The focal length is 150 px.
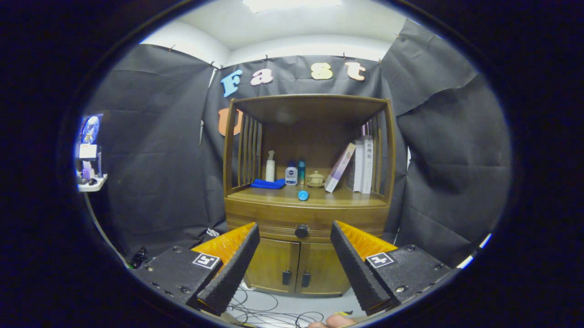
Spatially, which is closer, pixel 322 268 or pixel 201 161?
pixel 322 268

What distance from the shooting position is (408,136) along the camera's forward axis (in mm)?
824

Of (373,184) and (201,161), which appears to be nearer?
(373,184)

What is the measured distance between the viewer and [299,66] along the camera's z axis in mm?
1109

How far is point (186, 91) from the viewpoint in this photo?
85.7 centimetres

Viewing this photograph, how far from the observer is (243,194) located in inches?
20.11

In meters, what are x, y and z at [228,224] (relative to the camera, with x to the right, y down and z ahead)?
(-0.245, 0.245, 0.452)

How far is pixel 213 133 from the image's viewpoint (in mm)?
1133

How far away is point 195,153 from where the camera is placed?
108.6 cm

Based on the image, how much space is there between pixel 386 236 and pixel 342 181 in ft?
2.409

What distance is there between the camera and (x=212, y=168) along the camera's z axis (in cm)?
117.7

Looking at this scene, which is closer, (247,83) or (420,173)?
(420,173)

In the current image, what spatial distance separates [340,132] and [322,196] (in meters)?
0.416

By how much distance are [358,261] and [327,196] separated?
47.6 centimetres

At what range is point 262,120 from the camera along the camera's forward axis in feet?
2.276

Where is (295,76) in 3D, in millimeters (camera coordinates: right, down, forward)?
(-5, -948, 1111)

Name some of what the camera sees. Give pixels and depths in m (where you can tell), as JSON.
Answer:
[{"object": "dark round knob", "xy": [301, 231], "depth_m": 0.399}, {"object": "folded blue cloth", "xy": [268, 183], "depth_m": 0.652}, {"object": "small shelf", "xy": [90, 180]}, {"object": "small lidded pot", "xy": [315, 178], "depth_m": 0.687}]

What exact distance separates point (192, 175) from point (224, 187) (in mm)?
902
